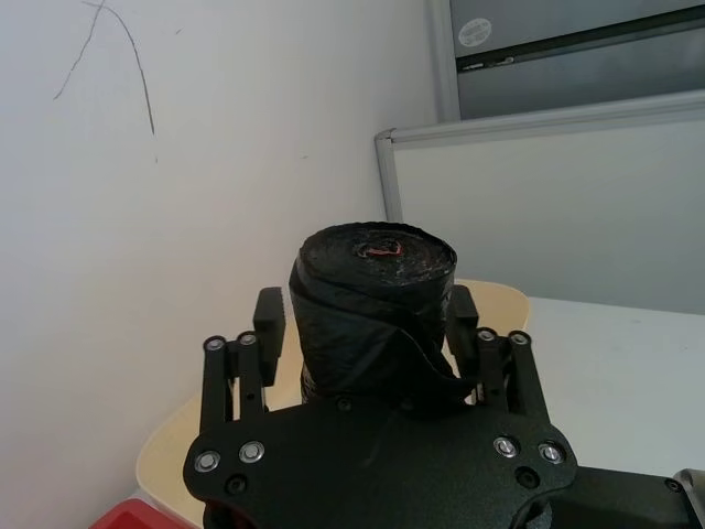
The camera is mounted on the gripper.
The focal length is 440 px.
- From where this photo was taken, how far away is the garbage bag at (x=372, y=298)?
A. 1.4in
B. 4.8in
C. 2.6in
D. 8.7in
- B.
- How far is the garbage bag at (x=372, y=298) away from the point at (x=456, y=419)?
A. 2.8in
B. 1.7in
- B.
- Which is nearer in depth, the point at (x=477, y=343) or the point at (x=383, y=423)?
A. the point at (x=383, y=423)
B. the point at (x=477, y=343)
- A.
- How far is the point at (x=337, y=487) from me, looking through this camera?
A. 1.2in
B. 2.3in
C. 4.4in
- C.
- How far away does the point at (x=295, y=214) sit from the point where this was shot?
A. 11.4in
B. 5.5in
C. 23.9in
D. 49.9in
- C.
